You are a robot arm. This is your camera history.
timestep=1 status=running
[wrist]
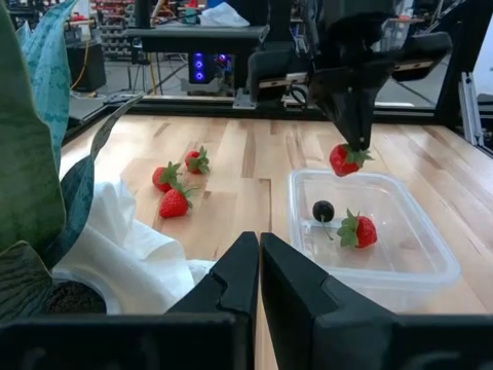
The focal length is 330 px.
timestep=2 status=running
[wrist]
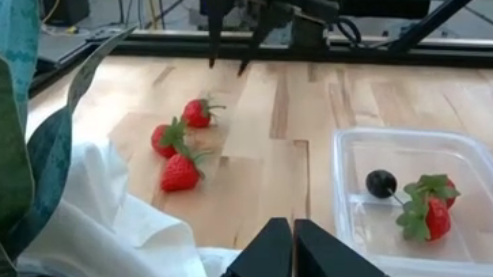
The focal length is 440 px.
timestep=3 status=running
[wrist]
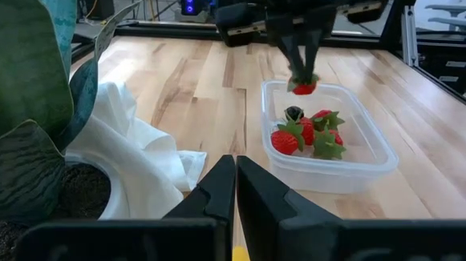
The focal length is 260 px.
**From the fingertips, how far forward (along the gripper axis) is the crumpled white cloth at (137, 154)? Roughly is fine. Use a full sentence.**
Moving straight along its axis, the tool tip reaches the level of the crumpled white cloth at (137, 154) after 3in.

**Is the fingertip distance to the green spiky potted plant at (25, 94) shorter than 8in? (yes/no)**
yes

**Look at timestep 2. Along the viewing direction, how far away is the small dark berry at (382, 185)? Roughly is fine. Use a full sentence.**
Judging by eye, the small dark berry at (382, 185) is 15in from the camera.

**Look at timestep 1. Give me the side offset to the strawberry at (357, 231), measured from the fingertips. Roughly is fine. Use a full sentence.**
The arm's lateral step to align the jaws with the strawberry at (357, 231) is 5in right.

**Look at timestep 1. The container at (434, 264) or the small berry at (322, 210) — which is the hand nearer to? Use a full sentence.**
Comparing distances from the fingertips to the container at (434, 264) and to the small berry at (322, 210), the shorter one belongs to the container.

